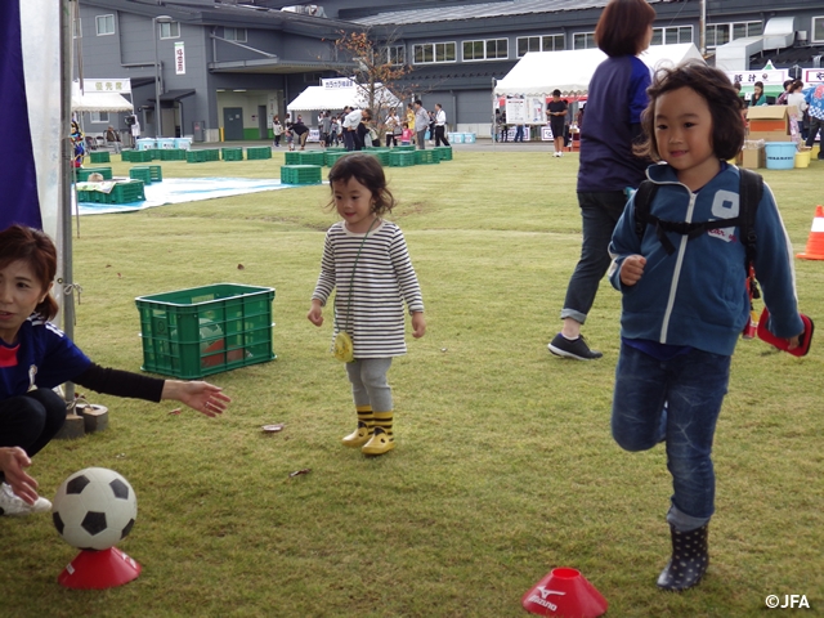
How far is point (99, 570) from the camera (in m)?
3.047
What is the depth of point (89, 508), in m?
3.127
